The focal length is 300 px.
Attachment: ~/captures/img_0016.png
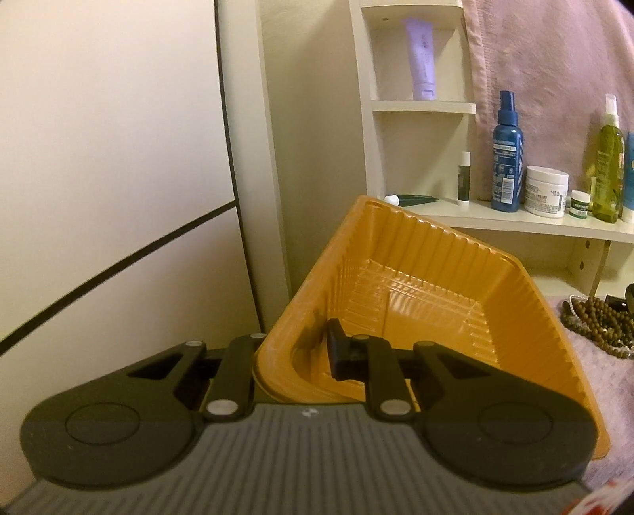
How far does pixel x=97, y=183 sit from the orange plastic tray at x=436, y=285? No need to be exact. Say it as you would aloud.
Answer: thirty-eight centimetres
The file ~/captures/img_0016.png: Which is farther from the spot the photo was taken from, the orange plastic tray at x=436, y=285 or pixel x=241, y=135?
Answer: pixel x=241, y=135
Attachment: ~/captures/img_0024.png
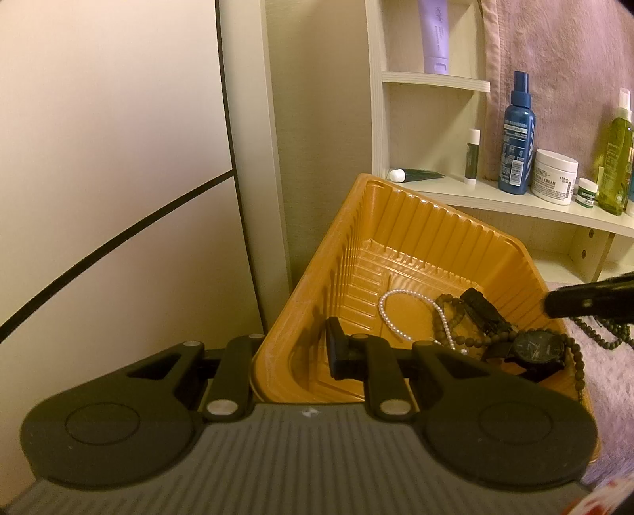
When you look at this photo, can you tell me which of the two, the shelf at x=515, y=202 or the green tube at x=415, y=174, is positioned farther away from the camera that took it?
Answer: the green tube
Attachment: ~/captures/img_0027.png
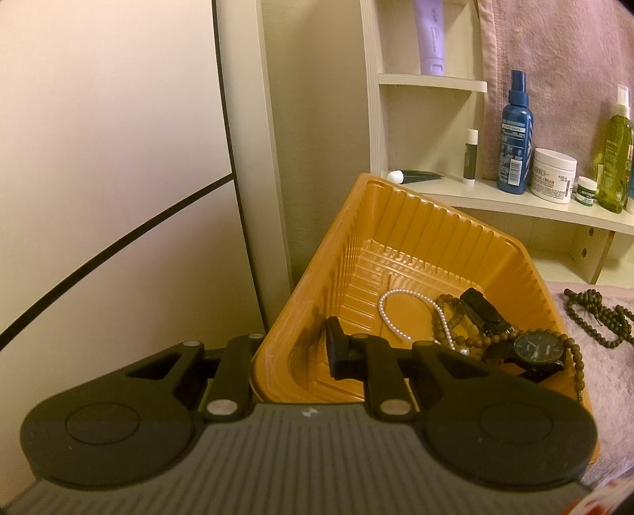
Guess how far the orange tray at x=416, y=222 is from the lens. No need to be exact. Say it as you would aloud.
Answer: thirty centimetres
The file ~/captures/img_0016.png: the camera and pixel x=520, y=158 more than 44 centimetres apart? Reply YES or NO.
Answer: NO
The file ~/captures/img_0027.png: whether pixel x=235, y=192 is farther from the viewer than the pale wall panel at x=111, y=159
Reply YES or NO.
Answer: YES
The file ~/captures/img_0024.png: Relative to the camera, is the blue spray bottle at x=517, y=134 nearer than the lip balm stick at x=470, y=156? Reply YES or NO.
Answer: YES
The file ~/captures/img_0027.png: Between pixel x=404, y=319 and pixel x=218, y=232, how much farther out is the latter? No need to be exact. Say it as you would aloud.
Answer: eighteen centimetres
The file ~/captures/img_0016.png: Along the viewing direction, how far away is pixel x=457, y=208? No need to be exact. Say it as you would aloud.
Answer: thirty-four centimetres
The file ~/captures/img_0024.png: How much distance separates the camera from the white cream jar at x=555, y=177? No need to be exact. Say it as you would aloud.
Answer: twenty-six centimetres
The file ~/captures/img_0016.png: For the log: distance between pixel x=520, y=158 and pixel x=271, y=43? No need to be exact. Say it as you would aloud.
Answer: thirty-nine centimetres
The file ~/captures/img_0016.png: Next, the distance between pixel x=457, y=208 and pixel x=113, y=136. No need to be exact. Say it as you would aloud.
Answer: forty-one centimetres
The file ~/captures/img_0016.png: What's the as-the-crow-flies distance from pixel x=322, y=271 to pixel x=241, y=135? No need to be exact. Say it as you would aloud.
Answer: thirty-three centimetres
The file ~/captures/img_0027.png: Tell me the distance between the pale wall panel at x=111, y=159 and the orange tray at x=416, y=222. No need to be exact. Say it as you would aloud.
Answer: thirty-two centimetres
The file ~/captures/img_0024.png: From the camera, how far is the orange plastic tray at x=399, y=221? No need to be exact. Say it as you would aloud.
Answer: thirty-one centimetres
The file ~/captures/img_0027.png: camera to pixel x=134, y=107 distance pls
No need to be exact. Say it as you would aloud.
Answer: twenty-four centimetres
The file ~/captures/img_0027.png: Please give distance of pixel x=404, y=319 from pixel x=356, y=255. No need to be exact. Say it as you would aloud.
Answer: seven centimetres
